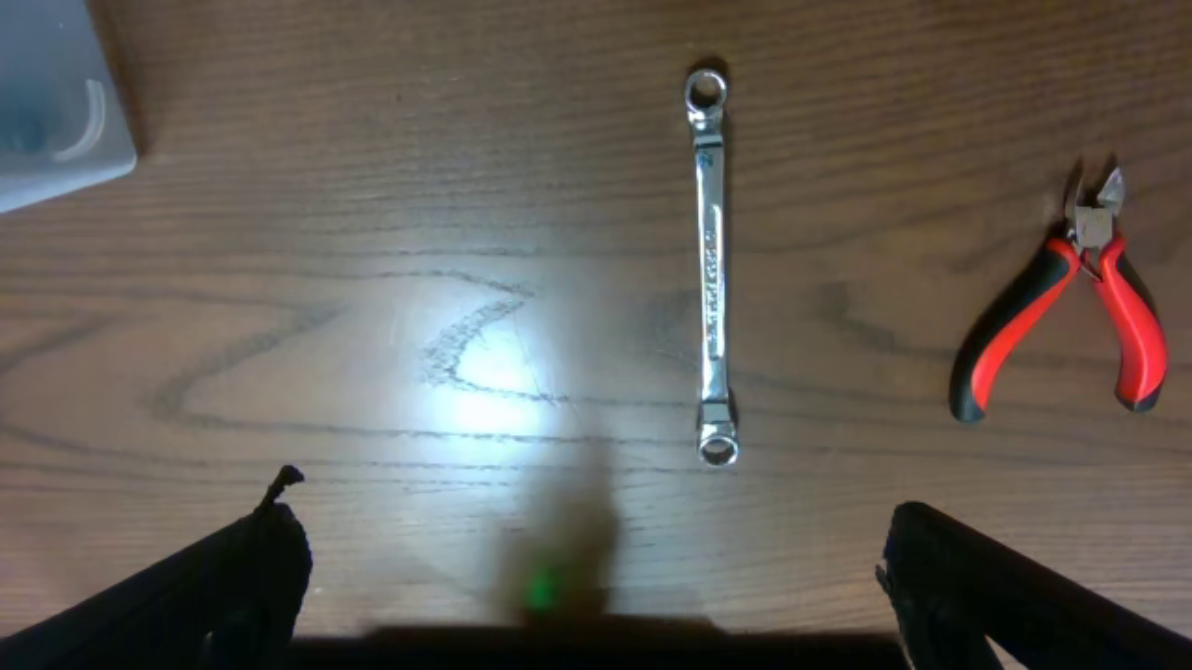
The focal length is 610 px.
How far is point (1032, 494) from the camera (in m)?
0.281
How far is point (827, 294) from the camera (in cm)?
24.9
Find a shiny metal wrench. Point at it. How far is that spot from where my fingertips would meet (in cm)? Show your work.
Where the fingertips would meet: at (589, 554), depth ≈ 9.5 cm
Shiny metal wrench: at (704, 93), depth ≈ 22.2 cm
Ahead = object depth - fingertip depth = 22.2 - 9.5 = 12.7 cm
Right of the fingertips ≈ 4.2 cm
Down from the fingertips ≈ -12.2 cm
Straight-line distance = sqrt(ahead^2 + right^2 + down^2) = sqrt(12.7^2 + 4.2^2 + (-12.2)^2) = 18.1 cm
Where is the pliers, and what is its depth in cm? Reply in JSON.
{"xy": [1086, 244], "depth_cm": 22.6}
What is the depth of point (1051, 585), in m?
0.068
